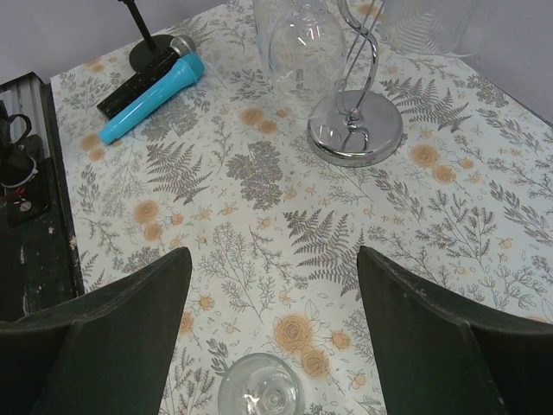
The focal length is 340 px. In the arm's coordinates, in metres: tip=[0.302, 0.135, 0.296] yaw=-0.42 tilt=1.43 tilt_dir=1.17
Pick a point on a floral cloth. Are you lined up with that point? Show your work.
Floral cloth: at (218, 176)
Spot straight below the gripper: (309, 356)
Error right in the image: about -0.130 m
Error up in the image: about 0.264 m
Image right, in the arm's axes = (cos(yaw), sin(yaw)) = (cos(-0.42), sin(-0.42)) = (0.913, -0.408)
Image up, in the arm's axes = (-sin(yaw), cos(yaw)) = (0.408, 0.913)
Move = error right * image right + error up * image up = -0.130 * (0.913, -0.408) + 0.264 * (0.408, 0.913) = (-0.011, 0.294) m
New position = tip + move = (0.302, 0.135) + (-0.011, 0.294) = (0.291, 0.429) m
Length of the move = sqrt((-0.011)^2 + 0.294^2) = 0.294 m
Lined up (within 0.02 m)? 0.294 >= 0.02, so no
